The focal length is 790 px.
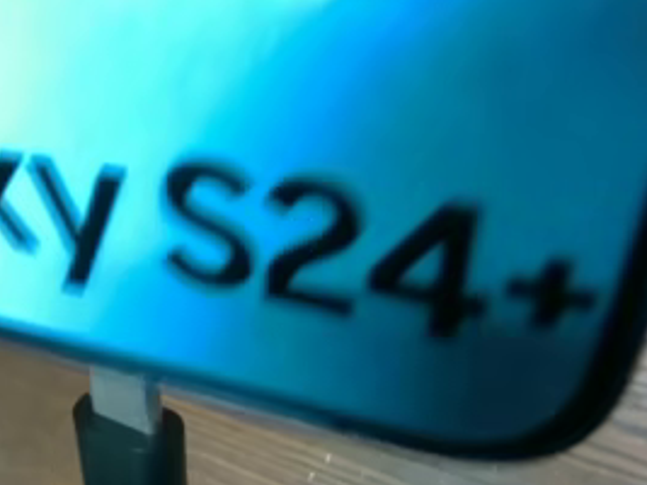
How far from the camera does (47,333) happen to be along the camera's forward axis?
0.06 m

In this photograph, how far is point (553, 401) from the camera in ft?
0.17

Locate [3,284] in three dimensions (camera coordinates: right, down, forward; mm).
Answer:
(-24, 3, 56)

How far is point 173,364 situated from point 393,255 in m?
0.02

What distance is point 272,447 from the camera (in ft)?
1.11

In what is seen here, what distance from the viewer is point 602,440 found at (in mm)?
300

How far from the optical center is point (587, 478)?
0.30 meters

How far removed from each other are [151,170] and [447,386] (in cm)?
2.3

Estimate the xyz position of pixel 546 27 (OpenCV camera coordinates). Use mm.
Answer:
(11, -11, 43)

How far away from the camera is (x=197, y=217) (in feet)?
0.17

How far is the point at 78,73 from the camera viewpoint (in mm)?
48

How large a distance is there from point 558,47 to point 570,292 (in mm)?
13

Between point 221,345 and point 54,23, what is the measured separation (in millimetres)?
24

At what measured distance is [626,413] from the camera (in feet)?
0.98

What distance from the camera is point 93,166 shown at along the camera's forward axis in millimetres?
50

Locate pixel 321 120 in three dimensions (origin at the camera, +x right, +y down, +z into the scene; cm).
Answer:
(0.0, -0.7, 4.7)

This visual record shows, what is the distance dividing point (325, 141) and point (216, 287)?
12 millimetres
